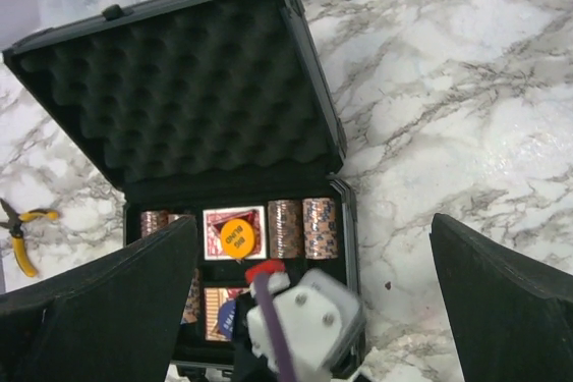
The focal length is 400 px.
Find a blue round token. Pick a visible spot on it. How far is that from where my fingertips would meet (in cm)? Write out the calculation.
Where the fingertips would meet: pixel (313, 226), depth ≈ 14.9 cm
Blue round token: pixel (225, 313), depth ≈ 49.0 cm
Ahead = object depth − fingertip depth = 49.0 − 14.9 = 34.1 cm
Right of the fingertips ≈ -12.2 cm
Down from the fingertips ≈ 15.2 cm
Straight-line distance = √(ahead² + right² + down²) = √(34.1² + (-12.2)² + 15.2²) = 39.3 cm
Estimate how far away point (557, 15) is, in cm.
43.2
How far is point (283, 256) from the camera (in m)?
0.464
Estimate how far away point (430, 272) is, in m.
0.453
